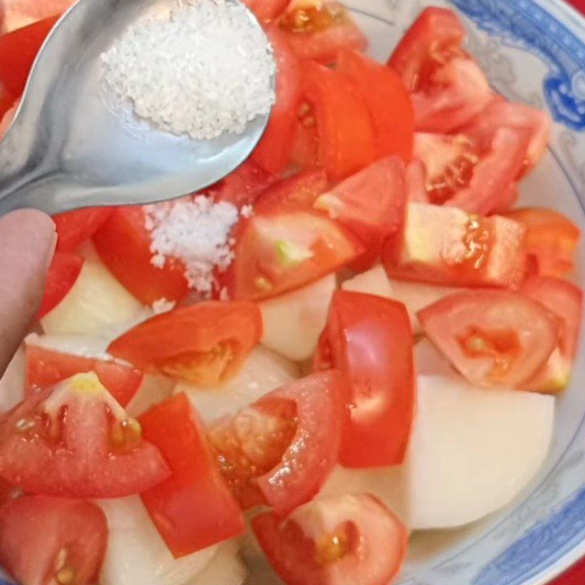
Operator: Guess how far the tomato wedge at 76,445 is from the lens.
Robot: It's 0.336 m away.
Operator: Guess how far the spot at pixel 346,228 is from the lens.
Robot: It's 0.380 m away.
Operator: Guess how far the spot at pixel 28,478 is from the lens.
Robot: It's 0.334 m away.
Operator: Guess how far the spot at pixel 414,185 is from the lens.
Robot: It's 0.393 m away.
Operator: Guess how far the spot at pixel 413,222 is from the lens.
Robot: It's 0.379 m away.
